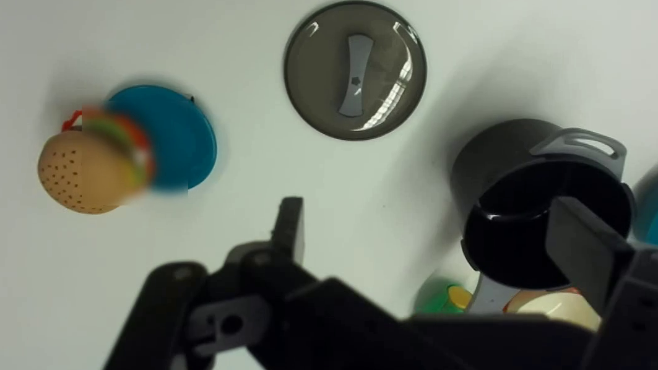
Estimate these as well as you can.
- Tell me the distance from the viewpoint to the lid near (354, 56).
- approximately 13.9 in
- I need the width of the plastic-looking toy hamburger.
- approximately 3.1 in
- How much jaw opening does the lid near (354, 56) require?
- approximately 4.5 in
